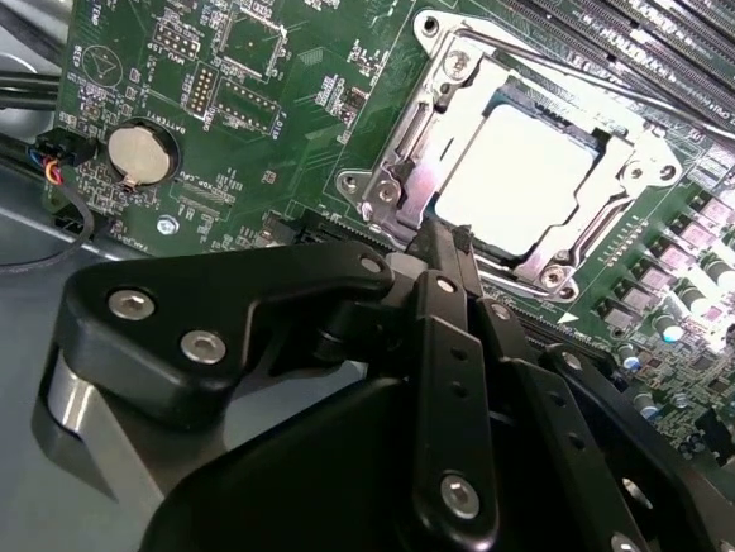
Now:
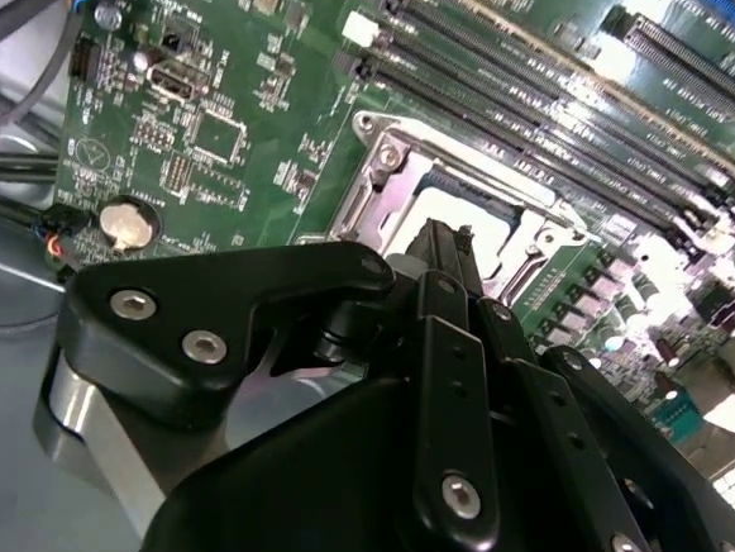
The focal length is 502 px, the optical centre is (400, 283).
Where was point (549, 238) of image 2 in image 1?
[637, 173]
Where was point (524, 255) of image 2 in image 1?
[605, 195]
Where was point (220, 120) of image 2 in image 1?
[257, 22]
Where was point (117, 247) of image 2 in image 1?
[127, 182]
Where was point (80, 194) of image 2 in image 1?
[86, 117]
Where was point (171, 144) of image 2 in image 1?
[196, 53]
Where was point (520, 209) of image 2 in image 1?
[605, 136]
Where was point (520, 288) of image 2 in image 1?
[596, 238]
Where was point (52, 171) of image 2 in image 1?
[53, 94]
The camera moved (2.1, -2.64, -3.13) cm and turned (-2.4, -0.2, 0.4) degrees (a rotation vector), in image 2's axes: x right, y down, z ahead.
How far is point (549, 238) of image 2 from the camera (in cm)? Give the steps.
In image 1: (637, 173)
Lens distortion: small
With the camera's turn undone = (637, 173) rotated by (2.4, 0.2, -0.4) degrees = (641, 149)
Shift in x = 641 − 549 = 92 px
Pixels from centre = 641 − 400 = 241 px
Depth = (focal length × move right − pixels from centre × move ahead) / shift = (502 × 2.1 − 241 × (-3.13)) / 92 = (1054.2 − (-754.33)) / 92 = 1808.53 / 92 = 19.7 cm
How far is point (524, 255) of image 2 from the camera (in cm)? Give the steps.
In image 1: (605, 195)
Lens distortion: small
With the camera's turn undone = (605, 195) rotated by (2.4, 0.2, -0.4) degrees = (608, 172)
Shift in x = 608 − 524 = 84 px
Pixels from centre = 608 − 400 = 208 px
Depth = (focal length × move right − pixels from centre × move ahead) / shift = (502 × 2.1 − 208 × (-3.13)) / 84 = (1054.2 − (-651.04)) / 84 = 1705.24 / 84 = 20.3 cm
